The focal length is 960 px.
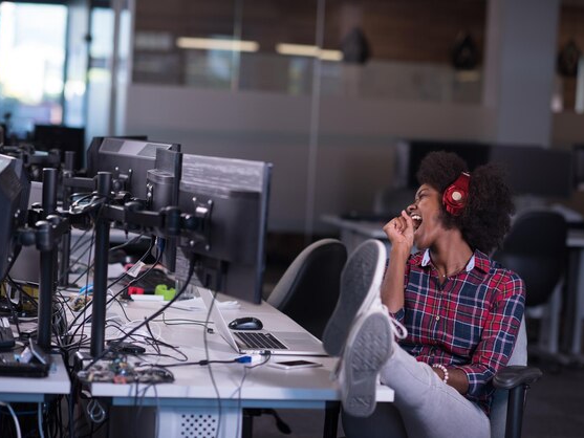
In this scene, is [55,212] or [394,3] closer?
[55,212]

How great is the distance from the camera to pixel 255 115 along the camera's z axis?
841 cm

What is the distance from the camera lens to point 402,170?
287 inches

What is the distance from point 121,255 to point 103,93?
464 cm

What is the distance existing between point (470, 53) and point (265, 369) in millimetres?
7214

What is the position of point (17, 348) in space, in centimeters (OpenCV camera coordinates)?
(-70, 33, 246)

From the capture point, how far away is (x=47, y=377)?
215 centimetres

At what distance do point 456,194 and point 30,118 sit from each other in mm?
7403

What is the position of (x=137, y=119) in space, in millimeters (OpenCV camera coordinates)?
(-1289, -829, 8073)

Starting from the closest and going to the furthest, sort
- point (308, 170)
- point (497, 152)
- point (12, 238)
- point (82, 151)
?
point (12, 238)
point (82, 151)
point (497, 152)
point (308, 170)

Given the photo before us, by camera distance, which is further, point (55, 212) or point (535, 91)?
point (535, 91)

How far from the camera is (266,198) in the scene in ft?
6.85

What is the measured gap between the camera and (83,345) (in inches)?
99.9

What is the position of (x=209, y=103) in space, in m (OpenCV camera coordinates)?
(-0.71, -0.99, 8.28)

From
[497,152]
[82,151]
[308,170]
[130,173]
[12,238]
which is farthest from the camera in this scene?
[308,170]

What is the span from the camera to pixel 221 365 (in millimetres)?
2403

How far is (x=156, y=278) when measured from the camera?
12.7ft

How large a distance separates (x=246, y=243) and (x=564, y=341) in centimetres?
466

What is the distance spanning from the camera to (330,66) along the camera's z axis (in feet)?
28.3

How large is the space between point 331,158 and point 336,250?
17.0ft

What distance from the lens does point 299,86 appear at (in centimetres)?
852

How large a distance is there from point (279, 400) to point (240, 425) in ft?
0.35

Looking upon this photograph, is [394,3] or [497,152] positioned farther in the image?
[394,3]
